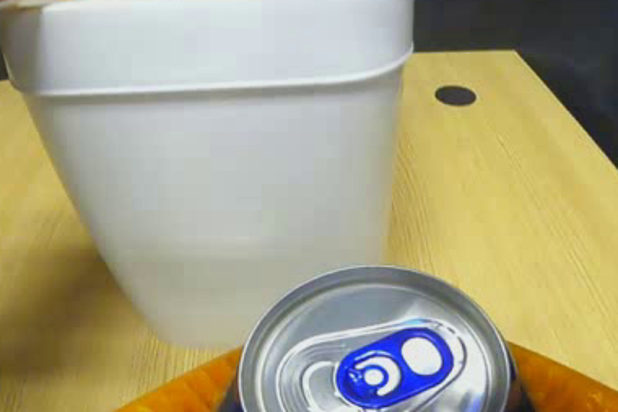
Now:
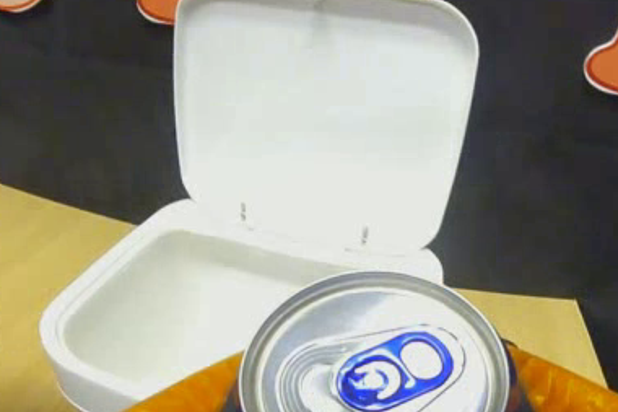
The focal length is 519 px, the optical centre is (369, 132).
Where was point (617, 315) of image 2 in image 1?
[558, 54]
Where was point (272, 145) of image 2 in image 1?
out of view
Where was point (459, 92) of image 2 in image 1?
out of view
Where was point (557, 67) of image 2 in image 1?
out of view
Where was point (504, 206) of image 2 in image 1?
out of view
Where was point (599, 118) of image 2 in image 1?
out of view
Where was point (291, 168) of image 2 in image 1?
out of view
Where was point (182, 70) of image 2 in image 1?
out of view
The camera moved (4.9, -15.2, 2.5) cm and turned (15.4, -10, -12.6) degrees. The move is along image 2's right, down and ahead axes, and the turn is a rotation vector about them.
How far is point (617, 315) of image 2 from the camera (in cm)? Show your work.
Same point in image 1: (558, 54)
Lens distortion: too large to triangulate
Depth ≈ 67.7 cm
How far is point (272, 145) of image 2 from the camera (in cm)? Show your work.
Same point in image 1: out of view, so can't triangulate
Depth ≈ 33.9 cm
